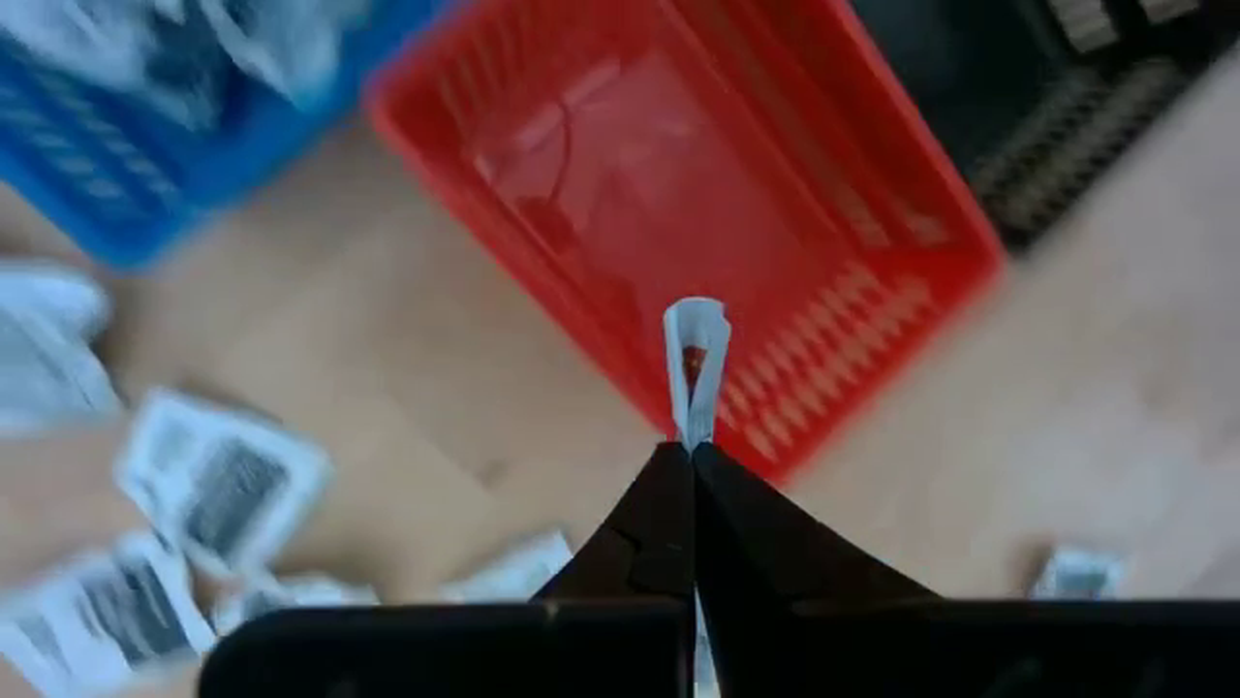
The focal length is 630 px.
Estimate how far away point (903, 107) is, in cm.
17.3
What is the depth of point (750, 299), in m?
0.23
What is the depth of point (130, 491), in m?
0.20
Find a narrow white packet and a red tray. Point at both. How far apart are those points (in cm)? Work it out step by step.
Narrow white packet: pixel (268, 594), depth ≈ 21.1 cm
Red tray: pixel (673, 148), depth ≈ 21.5 cm
Gap in the image plane ≈ 20.5 cm
Depth gap = 21.5 - 21.1 = 0.4 cm
Straight-line distance = sqrt(gap in the image plane^2 + depth gap^2) = sqrt(20.5^2 + 0.4^2) = 20.5 cm
